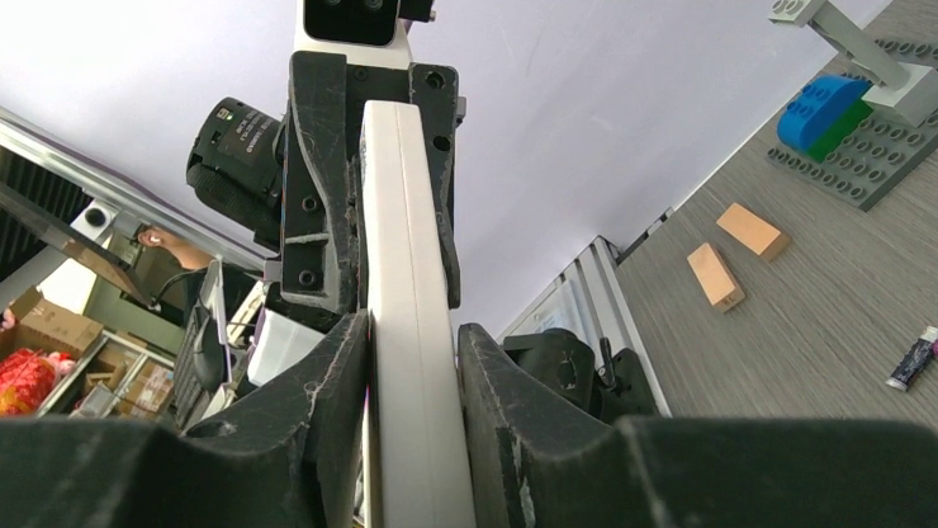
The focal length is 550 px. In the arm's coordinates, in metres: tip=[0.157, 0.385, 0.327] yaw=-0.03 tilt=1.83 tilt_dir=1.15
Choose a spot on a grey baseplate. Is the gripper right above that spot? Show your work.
Grey baseplate: at (885, 147)
Where the gripper would land: below the picture
Offset right in the picture ≈ 0.193 m
Offset up in the picture ≈ 0.279 m
Picture right, in the arm's axes = (cos(yaw), sin(yaw)) = (cos(-0.03), sin(-0.03)) = (1.000, -0.030)
Picture up, in the arm's axes = (-sin(yaw), cos(yaw)) = (0.030, 1.000)
Move = offset right × picture right + offset up × picture up = 0.193 × (1.000, -0.030) + 0.279 × (0.030, 1.000) = (0.201, 0.273) m
Target = tip + move = (0.157, 0.385) + (0.201, 0.273) = (0.358, 0.658) m
Length of the move = √(0.201² + 0.273²) = 0.339 m
Lined up (within 0.02 m)? 0.339 ≥ 0.02, so no
